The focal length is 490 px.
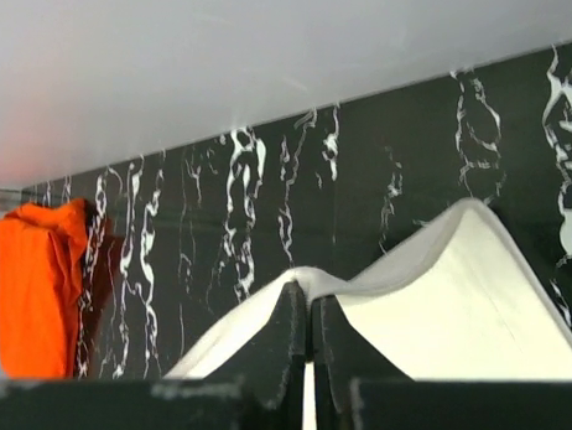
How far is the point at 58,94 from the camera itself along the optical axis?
0.289 m

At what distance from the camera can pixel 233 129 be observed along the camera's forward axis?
1.161ft

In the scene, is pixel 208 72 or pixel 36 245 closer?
pixel 208 72

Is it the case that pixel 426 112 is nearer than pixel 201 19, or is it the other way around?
pixel 201 19

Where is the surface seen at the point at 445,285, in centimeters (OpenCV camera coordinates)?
(7.3, 3.3, 21.8)

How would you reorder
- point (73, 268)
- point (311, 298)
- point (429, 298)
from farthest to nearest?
point (73, 268)
point (429, 298)
point (311, 298)

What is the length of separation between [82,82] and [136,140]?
13.2 centimetres

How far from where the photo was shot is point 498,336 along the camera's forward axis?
20.0 cm

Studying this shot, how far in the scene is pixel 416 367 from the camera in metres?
0.227

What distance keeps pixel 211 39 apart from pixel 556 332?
18.6 centimetres

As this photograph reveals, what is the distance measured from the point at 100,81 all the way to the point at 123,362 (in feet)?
0.927

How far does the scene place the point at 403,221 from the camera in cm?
24.3

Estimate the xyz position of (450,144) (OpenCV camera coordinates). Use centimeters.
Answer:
(7.9, -3.4, 22.9)

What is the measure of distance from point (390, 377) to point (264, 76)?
19.8cm

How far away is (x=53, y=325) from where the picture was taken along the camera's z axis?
520 mm

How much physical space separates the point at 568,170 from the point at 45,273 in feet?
1.620

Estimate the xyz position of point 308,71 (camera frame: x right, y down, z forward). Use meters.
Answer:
(0.011, -0.070, 0.238)

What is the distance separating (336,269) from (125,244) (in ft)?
0.859

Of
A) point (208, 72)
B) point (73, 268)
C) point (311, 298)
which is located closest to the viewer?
point (311, 298)

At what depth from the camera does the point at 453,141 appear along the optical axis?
0.745 feet

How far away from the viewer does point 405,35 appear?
0.647 feet

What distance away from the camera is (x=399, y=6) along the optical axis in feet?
0.576

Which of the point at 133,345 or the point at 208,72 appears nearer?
the point at 208,72
